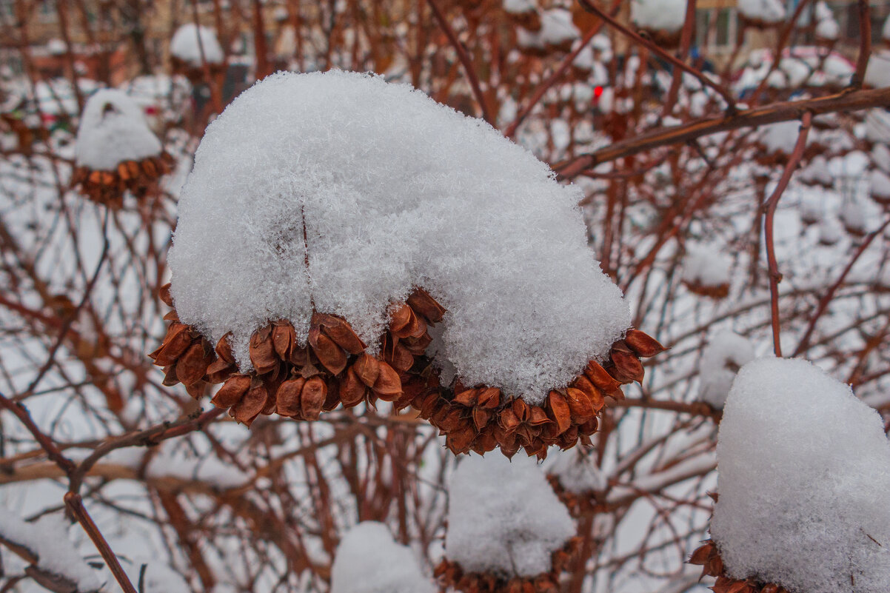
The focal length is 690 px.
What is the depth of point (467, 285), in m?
0.135
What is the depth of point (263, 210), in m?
0.126
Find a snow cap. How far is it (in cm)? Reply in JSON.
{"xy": [391, 232], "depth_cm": 13.0}
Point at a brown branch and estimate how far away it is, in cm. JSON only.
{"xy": [769, 226], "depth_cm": 16.6}
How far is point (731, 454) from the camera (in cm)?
15.6
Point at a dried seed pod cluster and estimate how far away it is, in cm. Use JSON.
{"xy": [302, 365], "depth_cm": 12.0}
